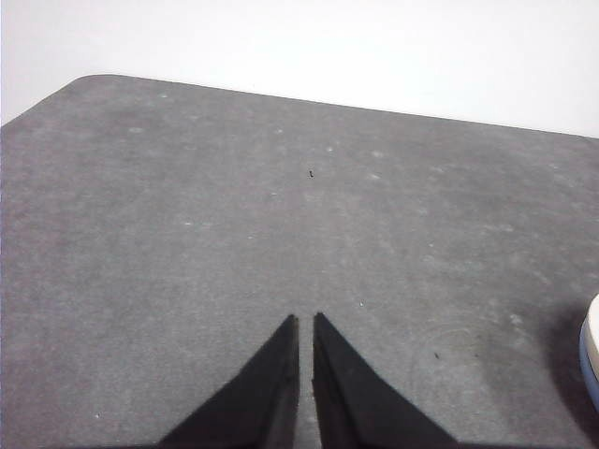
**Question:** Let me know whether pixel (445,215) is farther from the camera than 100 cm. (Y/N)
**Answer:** N

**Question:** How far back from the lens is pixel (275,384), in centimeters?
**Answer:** 8.4 cm

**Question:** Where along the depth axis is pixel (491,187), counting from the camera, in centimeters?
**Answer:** 52.4 cm

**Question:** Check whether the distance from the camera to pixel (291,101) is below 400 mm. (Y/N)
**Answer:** N

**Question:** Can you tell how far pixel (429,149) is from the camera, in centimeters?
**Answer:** 60.6 cm

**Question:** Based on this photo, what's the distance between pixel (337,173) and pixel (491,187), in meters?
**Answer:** 0.194 m

